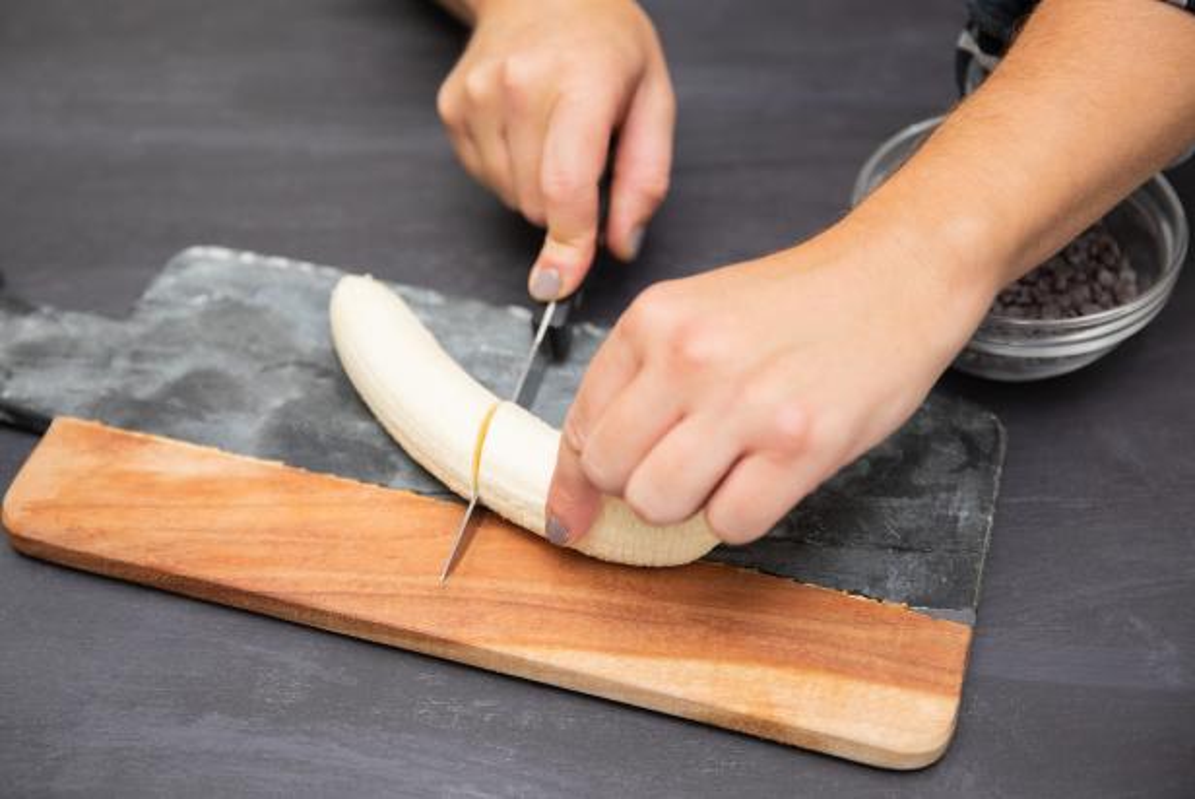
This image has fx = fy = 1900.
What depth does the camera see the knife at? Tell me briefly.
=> About 74.8 cm from the camera.
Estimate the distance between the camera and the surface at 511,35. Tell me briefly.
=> I'd say 78.0 cm.
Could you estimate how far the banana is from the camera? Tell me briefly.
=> I'd estimate 69.4 cm.
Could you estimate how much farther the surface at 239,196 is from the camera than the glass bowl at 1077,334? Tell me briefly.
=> By about 12.9 cm.
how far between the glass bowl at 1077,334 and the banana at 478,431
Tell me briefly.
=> Around 22.5 cm, point to point.
